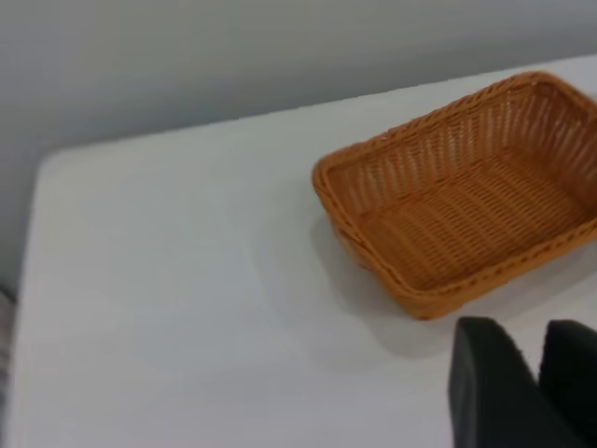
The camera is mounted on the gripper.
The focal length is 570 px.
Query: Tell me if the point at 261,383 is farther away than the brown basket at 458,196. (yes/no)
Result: no
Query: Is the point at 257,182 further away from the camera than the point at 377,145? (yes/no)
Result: yes
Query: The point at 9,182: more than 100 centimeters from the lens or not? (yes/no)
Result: no
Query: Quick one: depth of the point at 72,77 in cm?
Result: about 67.4 centimeters
